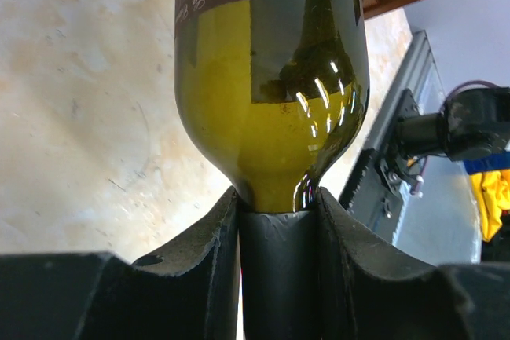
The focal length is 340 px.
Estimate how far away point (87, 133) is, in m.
0.186
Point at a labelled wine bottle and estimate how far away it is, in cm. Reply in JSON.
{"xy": [273, 69], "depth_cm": 10.2}
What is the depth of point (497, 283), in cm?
3.3
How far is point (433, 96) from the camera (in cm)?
70.5
